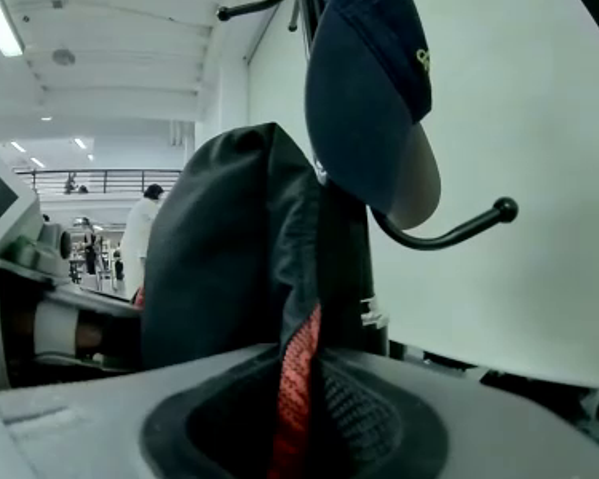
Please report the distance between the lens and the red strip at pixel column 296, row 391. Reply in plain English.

Its depth is about 0.087 m.

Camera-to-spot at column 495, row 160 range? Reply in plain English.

Approximately 0.367 m.

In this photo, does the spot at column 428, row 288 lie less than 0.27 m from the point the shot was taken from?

no

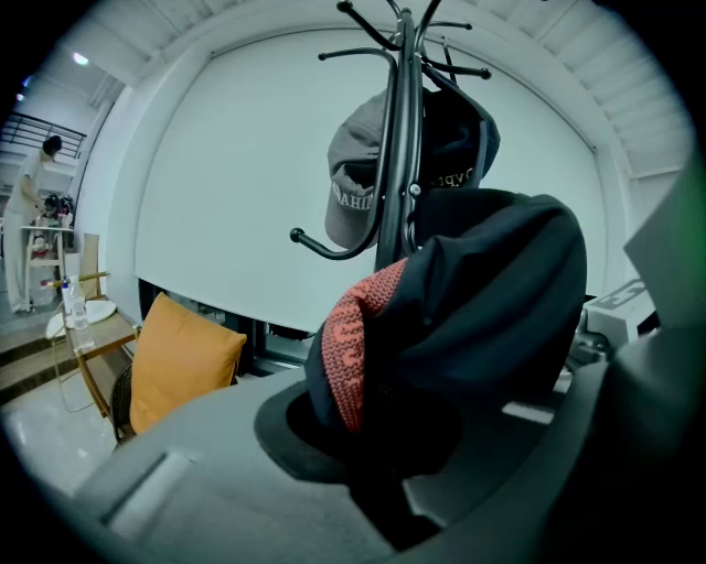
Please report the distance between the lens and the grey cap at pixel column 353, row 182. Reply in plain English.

Its depth is about 0.194 m.

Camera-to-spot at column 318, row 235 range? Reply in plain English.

Approximately 0.537 m.

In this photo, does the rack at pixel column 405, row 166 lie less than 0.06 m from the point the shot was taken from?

no

